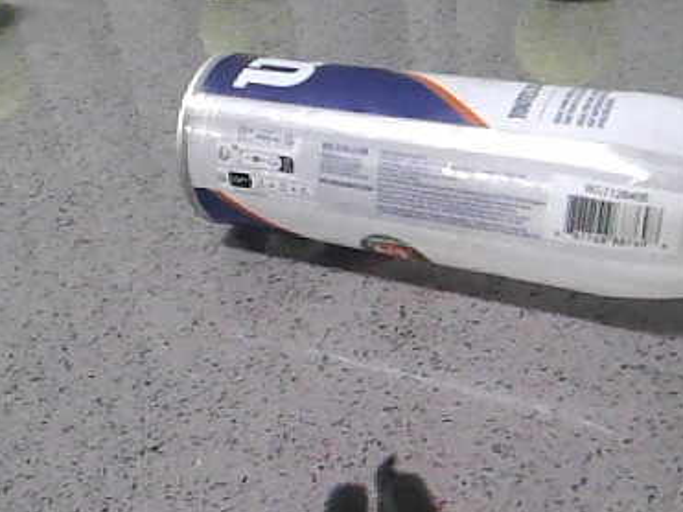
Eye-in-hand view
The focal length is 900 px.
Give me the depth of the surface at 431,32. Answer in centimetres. Its depth is about 55.6 centimetres.
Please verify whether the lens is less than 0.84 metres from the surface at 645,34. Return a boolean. true
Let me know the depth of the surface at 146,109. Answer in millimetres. The depth is 521 millimetres.
